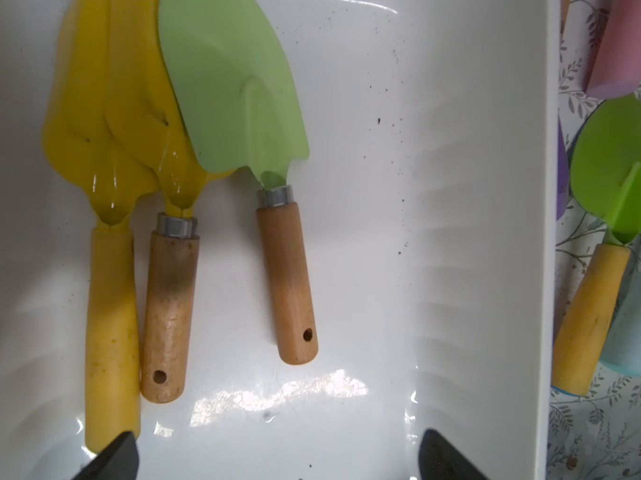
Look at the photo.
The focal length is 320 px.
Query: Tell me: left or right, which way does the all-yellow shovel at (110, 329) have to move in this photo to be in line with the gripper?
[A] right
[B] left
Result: A
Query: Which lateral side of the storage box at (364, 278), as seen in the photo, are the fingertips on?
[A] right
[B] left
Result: B
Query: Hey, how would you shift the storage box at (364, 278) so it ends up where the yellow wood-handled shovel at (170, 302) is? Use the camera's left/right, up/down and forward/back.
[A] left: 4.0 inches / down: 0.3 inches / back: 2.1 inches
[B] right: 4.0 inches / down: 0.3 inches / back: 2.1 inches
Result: A
